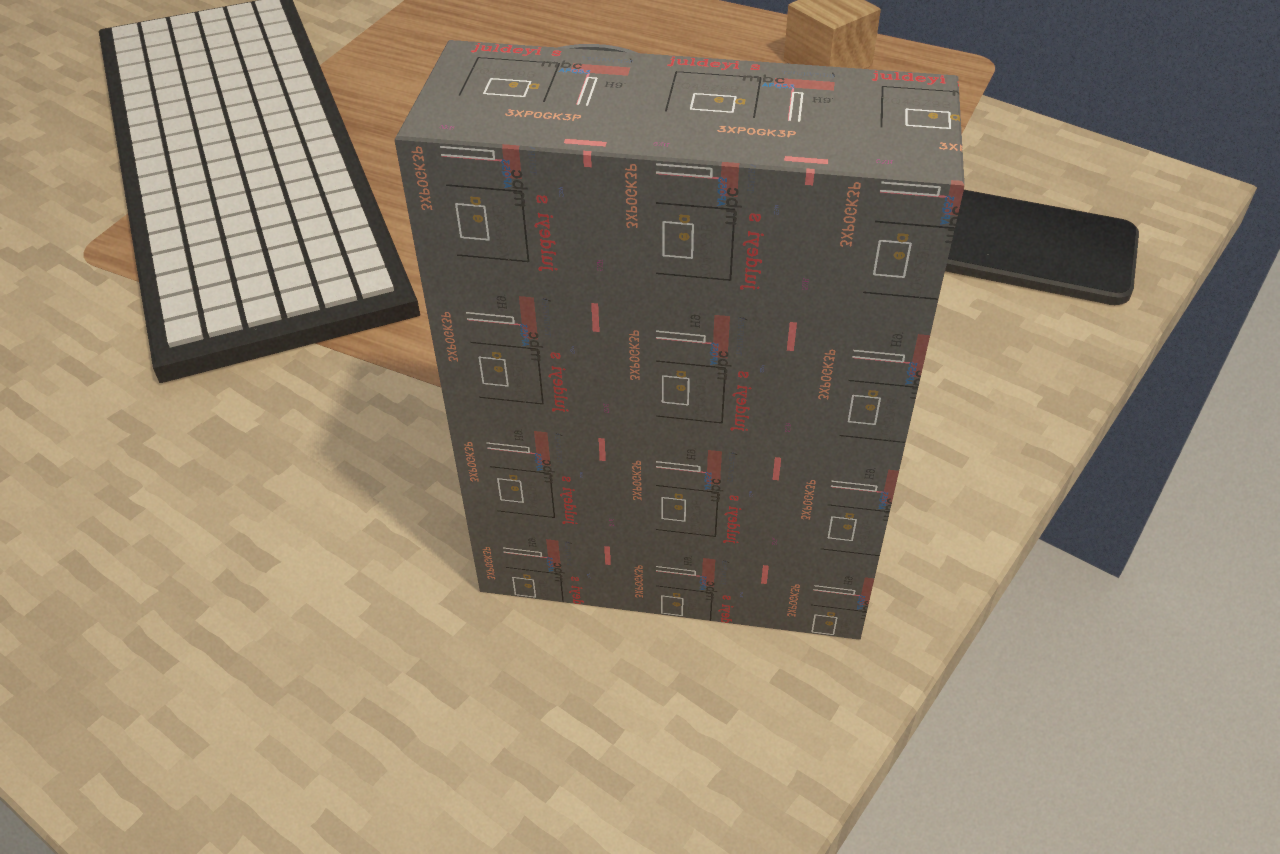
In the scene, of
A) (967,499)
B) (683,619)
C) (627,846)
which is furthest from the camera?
(967,499)

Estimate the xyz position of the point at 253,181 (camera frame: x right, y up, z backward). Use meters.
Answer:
(-0.218, 0.138, -0.653)

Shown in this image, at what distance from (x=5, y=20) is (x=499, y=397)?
65.3 centimetres

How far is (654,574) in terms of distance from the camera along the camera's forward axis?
0.45 metres

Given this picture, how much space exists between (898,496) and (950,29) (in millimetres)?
742

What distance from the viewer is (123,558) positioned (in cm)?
49.3

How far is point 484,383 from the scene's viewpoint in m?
0.39

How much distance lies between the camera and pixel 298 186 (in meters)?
0.65

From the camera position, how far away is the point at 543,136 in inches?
12.64

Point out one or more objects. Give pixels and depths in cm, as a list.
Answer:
- keyboard (243,191): 64.7 cm
- cube (831,33): 72.2 cm

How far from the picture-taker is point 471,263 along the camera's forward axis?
0.35 meters

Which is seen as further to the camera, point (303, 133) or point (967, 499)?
point (303, 133)

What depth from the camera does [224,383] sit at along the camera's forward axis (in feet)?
1.85

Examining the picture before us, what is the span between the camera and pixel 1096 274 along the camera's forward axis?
23.71 inches

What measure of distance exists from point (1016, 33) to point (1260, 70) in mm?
210

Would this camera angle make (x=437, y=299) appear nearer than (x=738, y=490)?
Yes

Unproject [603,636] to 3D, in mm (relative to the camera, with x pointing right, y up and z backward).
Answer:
(-15, -84, -463)

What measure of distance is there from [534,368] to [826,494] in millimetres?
110
